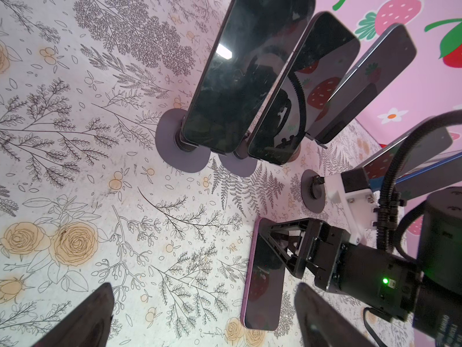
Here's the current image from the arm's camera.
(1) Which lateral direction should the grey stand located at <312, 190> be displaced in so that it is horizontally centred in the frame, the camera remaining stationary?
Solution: left
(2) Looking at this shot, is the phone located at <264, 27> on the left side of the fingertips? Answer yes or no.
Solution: no
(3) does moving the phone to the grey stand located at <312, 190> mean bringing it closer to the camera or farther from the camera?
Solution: farther
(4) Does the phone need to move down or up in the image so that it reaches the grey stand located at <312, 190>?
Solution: down
